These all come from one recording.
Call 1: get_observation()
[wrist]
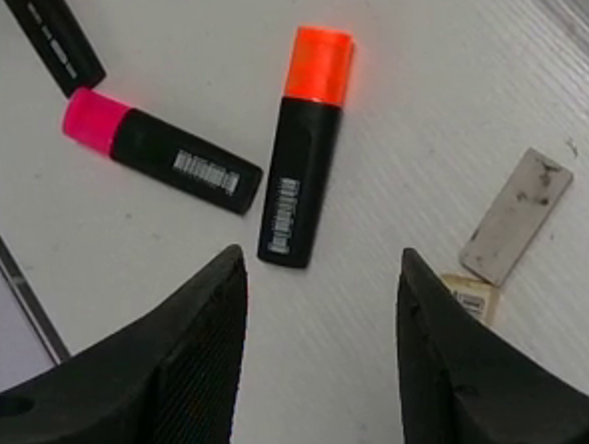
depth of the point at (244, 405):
36.3 cm
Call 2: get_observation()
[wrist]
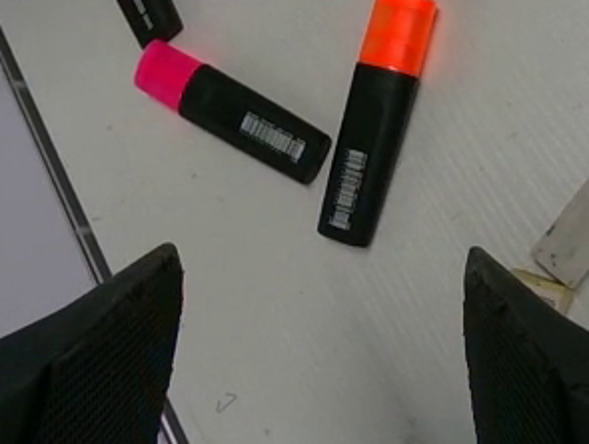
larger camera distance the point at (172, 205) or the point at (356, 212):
The point at (172, 205)
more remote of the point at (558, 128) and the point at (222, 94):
The point at (222, 94)
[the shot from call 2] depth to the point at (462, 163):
30.9 cm
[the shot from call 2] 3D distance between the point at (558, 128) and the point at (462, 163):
4.0 cm
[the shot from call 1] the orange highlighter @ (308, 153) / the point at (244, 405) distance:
11.9 cm
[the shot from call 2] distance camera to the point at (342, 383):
33.3 cm
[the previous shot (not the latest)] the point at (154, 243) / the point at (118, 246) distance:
2.0 cm
